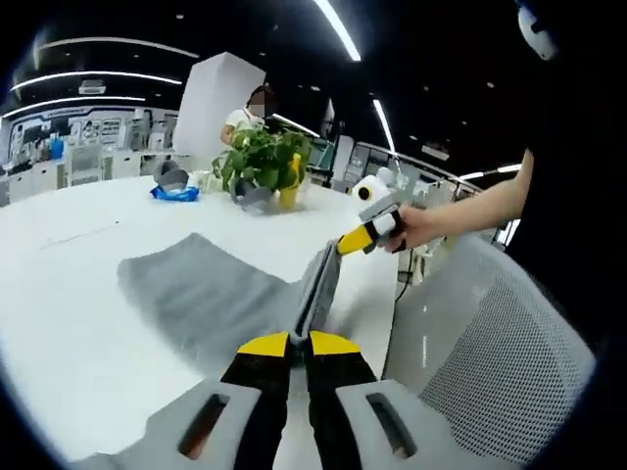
Looking at this photo, what's the depth of the potted plant at 263,162 (m)?

roughly 0.682 m

Could you tell me how far apart the potted plant at 263,162 and pixel 220,322 really are (m)?

roughly 0.593 m

Pixel 385,109 and pixel 204,139: which one is nearer to the camera?

pixel 204,139

Pick the nearer of pixel 423,370 and pixel 214,93.

pixel 423,370

Is pixel 337,378 set back farther from the camera than pixel 220,322? Yes or no?

no

For this image, determine the depth of pixel 248,363. In m, please.

roughly 0.071 m

